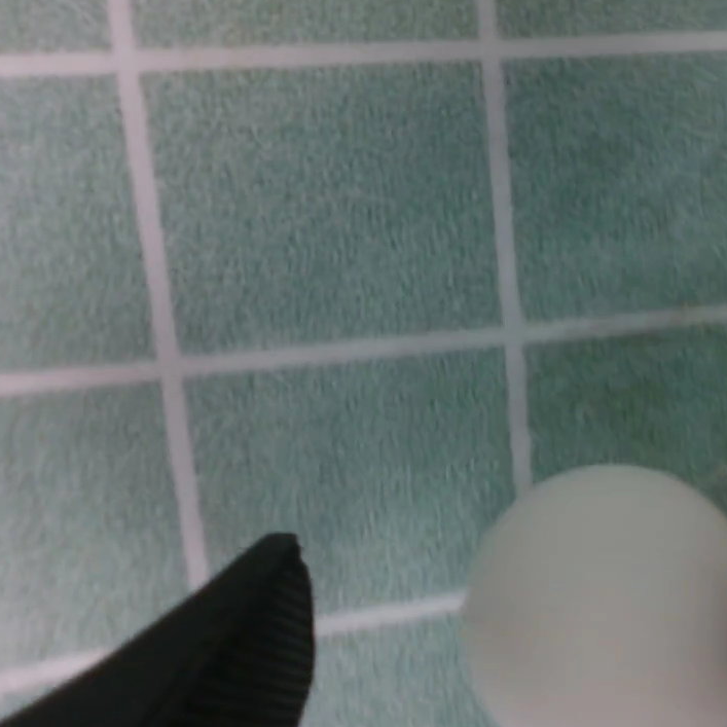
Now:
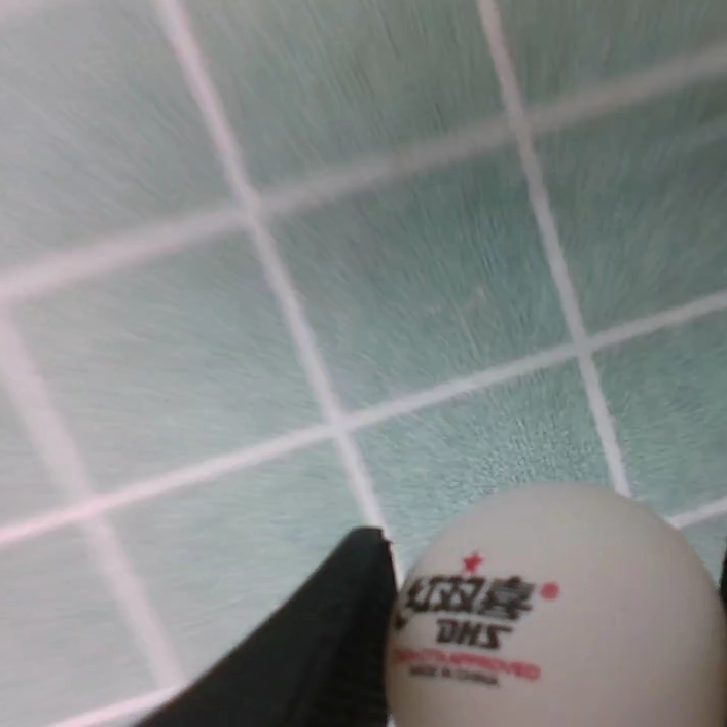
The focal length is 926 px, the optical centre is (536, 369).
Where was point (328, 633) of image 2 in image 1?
on the gripper
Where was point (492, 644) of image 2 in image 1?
moved
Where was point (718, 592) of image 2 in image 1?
on the gripper
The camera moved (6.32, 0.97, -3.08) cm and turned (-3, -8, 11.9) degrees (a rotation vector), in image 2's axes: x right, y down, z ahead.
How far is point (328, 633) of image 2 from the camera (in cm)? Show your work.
In image 1: it moves with the camera, so can't triangulate
Estimated depth ≈ 8.9 cm
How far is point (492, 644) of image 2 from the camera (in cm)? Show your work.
In image 1: it moved, so can't triangulate
Estimated depth ≈ 9.0 cm
